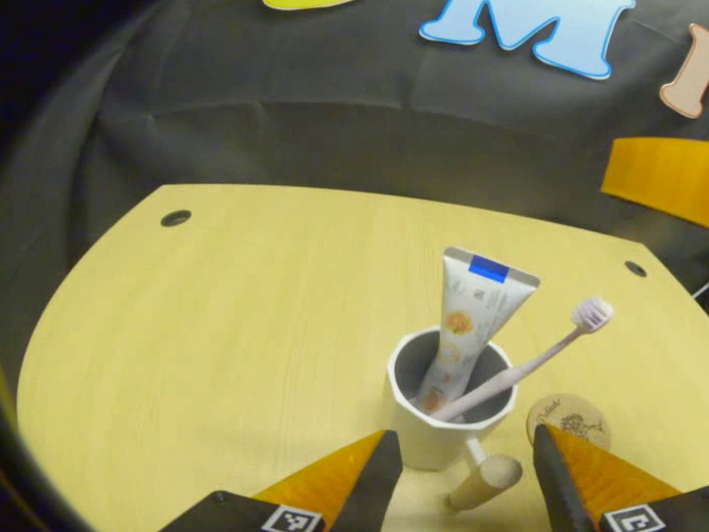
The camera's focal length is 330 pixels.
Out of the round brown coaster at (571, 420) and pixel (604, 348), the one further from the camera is pixel (604, 348).
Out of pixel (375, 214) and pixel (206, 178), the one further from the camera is pixel (206, 178).
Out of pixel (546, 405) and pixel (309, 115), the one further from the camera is pixel (309, 115).
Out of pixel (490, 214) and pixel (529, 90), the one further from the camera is pixel (490, 214).
